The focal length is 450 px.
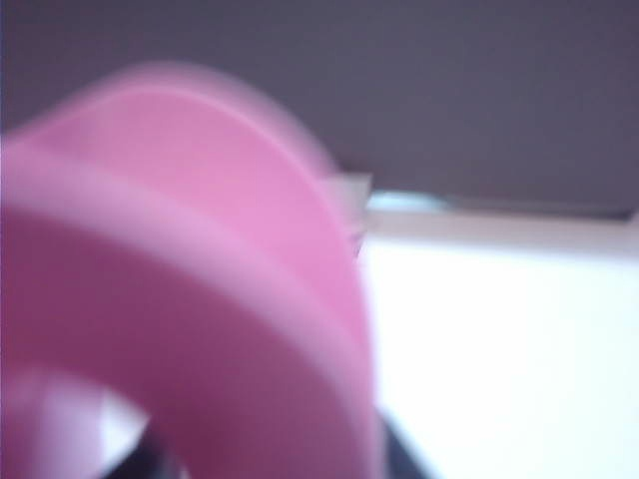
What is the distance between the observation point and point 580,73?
45.8 cm

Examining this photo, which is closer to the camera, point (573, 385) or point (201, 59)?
point (573, 385)

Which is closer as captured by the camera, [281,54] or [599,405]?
[599,405]

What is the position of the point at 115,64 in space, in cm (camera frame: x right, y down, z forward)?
(-24.7, -20.5, 53.7)

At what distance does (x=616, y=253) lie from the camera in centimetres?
46.4

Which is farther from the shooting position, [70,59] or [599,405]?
[70,59]

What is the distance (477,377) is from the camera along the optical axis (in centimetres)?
30.1

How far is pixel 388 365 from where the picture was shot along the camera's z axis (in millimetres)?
311

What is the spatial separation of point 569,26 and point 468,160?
0.158 m

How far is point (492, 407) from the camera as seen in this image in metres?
0.278

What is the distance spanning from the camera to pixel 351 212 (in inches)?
21.54

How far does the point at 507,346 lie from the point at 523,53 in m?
0.303

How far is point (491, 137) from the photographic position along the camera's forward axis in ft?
1.649

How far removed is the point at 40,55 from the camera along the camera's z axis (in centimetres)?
55.0

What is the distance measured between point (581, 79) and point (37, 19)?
1.997ft

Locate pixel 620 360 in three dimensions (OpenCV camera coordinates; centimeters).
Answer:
(20.5, 8.5, 31.7)

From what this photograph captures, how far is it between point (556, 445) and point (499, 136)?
13.47 inches

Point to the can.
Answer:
[191,289]
